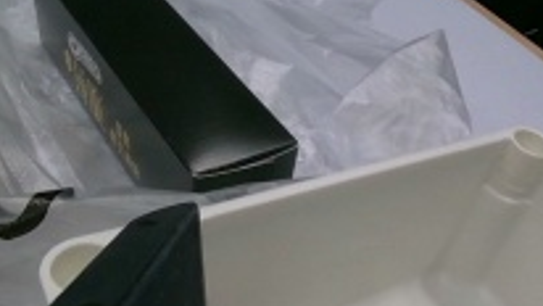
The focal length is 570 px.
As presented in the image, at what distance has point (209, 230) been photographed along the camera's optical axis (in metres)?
0.169

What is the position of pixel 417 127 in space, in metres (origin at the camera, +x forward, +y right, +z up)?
(0.249, 0.065, 0.011)

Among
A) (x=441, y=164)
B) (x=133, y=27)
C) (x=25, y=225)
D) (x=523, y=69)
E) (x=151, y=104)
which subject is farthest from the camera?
(x=523, y=69)

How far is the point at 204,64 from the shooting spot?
0.872ft

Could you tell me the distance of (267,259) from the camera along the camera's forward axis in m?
0.191

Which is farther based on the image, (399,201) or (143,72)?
(143,72)

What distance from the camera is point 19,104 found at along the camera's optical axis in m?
0.275

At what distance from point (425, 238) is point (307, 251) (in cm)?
6.6

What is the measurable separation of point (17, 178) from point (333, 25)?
0.638 feet

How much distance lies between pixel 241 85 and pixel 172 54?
1.41 inches

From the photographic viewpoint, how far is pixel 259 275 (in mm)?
195

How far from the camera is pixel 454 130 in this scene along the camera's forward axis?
0.247 metres

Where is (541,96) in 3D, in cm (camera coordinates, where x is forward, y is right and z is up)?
(41.3, 20.3, 4.3)

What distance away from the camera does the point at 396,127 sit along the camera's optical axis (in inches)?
9.95

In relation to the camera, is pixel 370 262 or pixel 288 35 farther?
pixel 288 35

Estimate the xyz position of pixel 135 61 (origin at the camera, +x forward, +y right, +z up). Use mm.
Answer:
(260, -57, 39)

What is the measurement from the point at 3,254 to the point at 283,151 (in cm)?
10.6

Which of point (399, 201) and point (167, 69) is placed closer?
point (399, 201)

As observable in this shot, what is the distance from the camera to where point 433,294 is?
0.255 meters

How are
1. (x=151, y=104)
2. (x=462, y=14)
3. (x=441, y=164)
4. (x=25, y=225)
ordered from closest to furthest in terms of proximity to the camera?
1. (x=25, y=225)
2. (x=441, y=164)
3. (x=151, y=104)
4. (x=462, y=14)

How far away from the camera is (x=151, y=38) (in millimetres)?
275

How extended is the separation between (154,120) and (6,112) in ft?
0.263

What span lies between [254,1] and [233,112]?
0.145 meters
